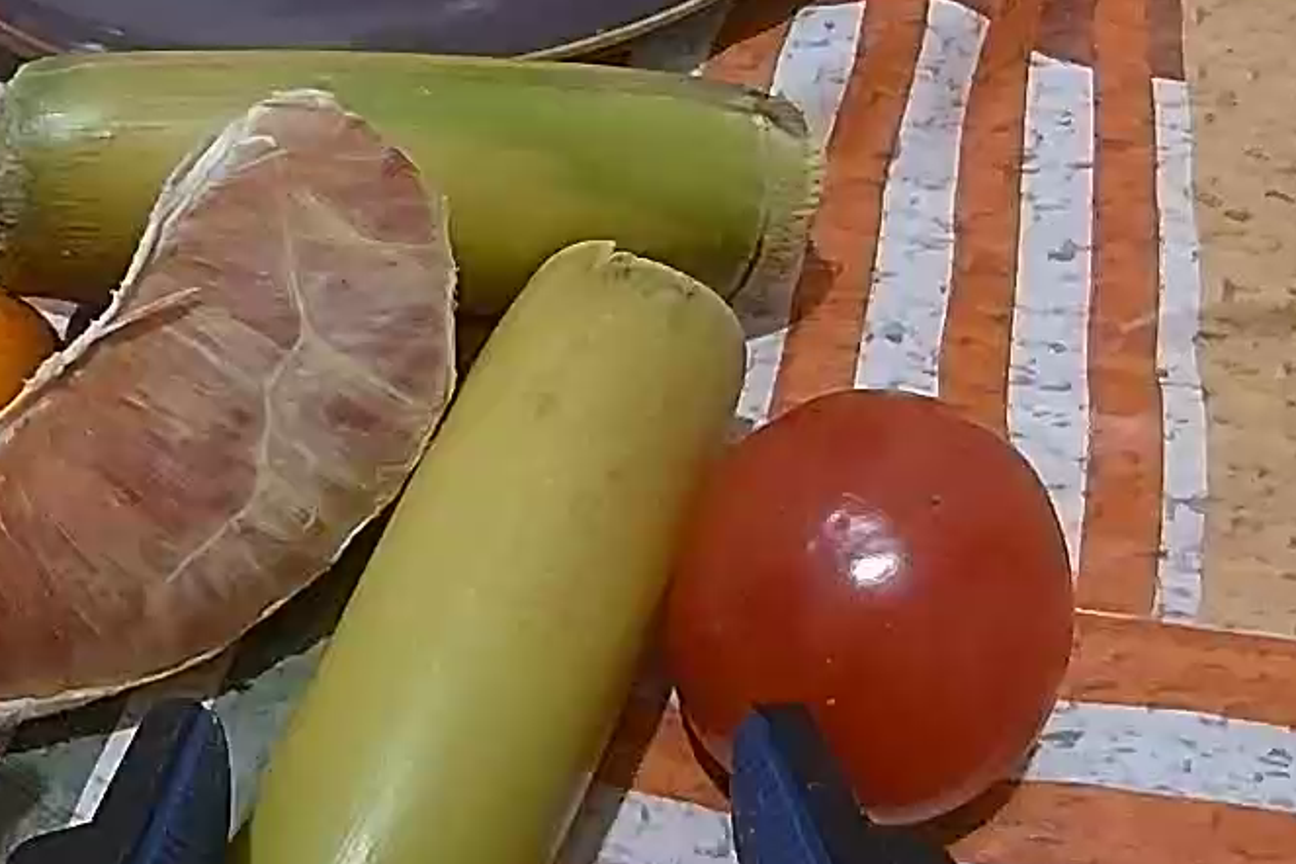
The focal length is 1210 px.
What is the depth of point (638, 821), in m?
0.139
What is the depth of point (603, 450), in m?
0.133
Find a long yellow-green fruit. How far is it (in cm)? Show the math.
Pixel: (446, 730)
Endpoints: (326, 653), (589, 769)
Size in pixels = √((589 − 326)² + (769 − 653)²) = 287 px
True size ≈ 3.0 cm
Distance = focal length × true size ÷ size in pixels = 1210 × 3.0 ÷ 287 = 12.6 cm
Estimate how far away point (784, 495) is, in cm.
12.6
